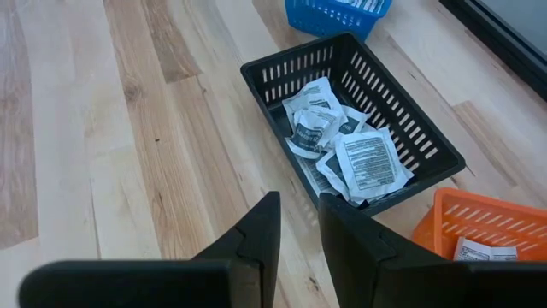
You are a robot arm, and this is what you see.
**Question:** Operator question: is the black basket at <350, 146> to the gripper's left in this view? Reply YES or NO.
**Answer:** NO

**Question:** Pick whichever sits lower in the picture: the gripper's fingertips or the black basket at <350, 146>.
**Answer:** the gripper's fingertips

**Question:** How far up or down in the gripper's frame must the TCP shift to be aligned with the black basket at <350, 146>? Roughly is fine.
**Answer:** down: 0.02 m

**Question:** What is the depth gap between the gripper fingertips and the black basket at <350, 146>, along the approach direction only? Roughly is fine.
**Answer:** 0.13 m

